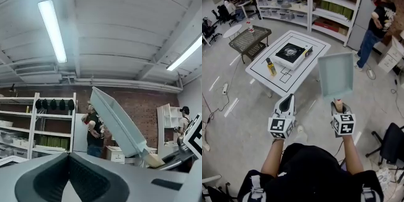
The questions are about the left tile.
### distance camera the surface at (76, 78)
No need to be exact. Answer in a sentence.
The camera sees the surface at (76, 78) at a depth of 2.5 meters.

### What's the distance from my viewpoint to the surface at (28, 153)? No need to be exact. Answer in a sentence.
The surface at (28, 153) has a depth from the camera of 1.4 meters.

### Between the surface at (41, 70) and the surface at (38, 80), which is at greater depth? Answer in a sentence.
Of the surface at (41, 70) and the surface at (38, 80), the one with the larger depth is the surface at (38, 80).

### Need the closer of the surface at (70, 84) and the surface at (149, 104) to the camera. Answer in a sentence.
In the depth comparison of the surface at (70, 84) and the surface at (149, 104), the closer one is the surface at (70, 84).

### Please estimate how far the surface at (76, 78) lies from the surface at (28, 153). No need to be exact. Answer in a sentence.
The segment joining the surface at (76, 78) and the surface at (28, 153) has a length of 2.3 meters.

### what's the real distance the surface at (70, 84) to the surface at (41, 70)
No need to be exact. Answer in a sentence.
The distance of the surface at (70, 84) from the surface at (41, 70) is about 0.9 meters.

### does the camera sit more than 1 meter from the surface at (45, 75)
yes

